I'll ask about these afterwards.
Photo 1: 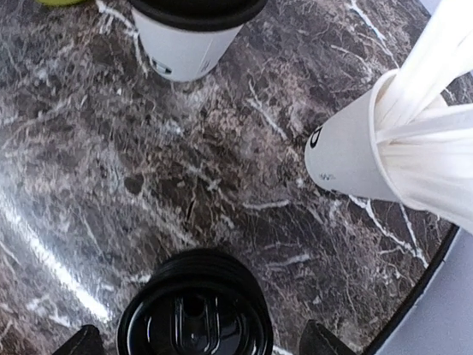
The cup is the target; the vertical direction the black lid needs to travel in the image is up.
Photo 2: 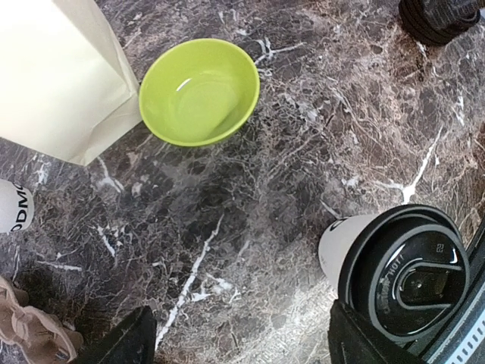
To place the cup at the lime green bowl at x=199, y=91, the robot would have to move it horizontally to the right in the image.
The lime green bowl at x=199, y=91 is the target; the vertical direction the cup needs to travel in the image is up.
